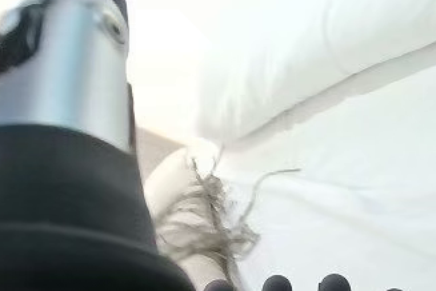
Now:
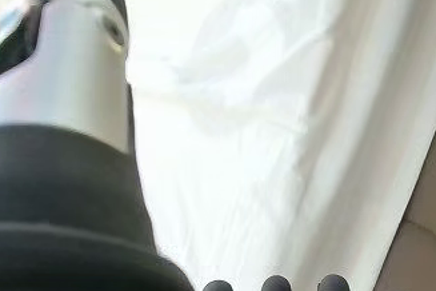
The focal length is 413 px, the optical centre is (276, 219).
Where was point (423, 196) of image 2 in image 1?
out of view
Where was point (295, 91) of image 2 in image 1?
out of view
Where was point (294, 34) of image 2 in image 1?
out of view
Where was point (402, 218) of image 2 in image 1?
out of view
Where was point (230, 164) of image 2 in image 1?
out of view
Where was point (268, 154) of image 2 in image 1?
out of view
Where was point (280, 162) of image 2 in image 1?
out of view
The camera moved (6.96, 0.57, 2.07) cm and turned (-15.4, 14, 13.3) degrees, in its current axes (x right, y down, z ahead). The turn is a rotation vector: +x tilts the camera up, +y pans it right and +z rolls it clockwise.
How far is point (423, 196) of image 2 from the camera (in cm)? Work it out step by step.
Same point in image 1: out of view, so can't triangulate
Estimated depth ≈ 47.7 cm
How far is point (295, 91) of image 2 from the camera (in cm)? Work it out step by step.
Same point in image 1: out of view, so can't triangulate
Estimated depth ≈ 40.3 cm
